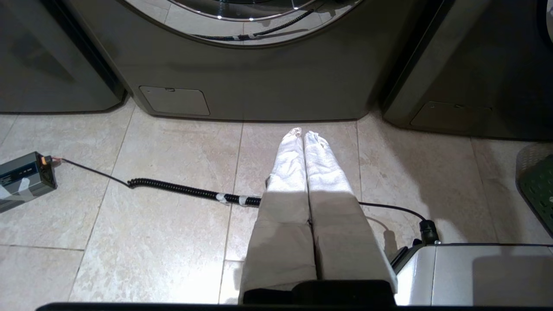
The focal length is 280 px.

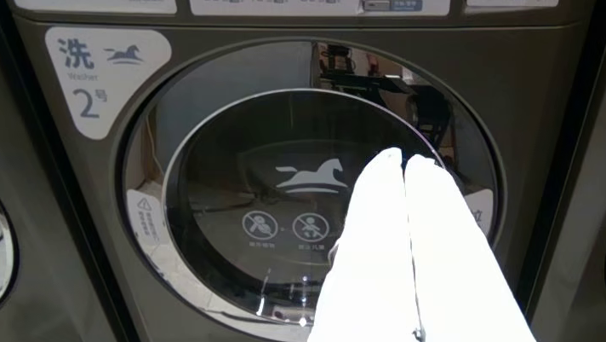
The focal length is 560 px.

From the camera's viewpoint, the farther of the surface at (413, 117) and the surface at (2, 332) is the surface at (2, 332).
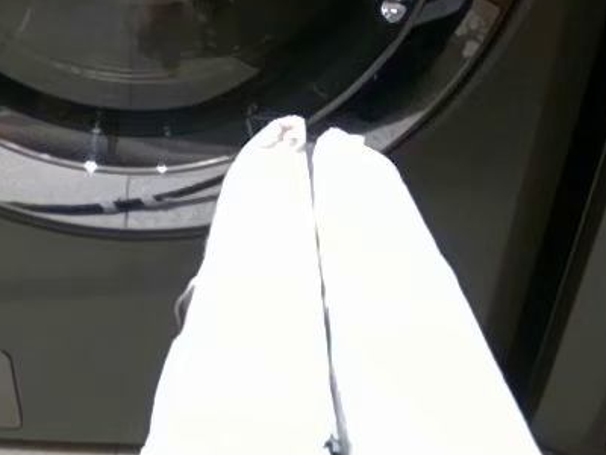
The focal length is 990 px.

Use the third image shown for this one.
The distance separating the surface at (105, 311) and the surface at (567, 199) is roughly 39.9cm.
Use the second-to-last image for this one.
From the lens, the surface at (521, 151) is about 72.2cm away.
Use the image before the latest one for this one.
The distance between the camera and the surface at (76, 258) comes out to 95.2cm.
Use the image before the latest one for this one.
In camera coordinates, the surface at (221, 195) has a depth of 81.2cm.
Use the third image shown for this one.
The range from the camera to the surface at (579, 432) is 96.4cm.
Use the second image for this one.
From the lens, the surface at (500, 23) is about 62.0cm away.
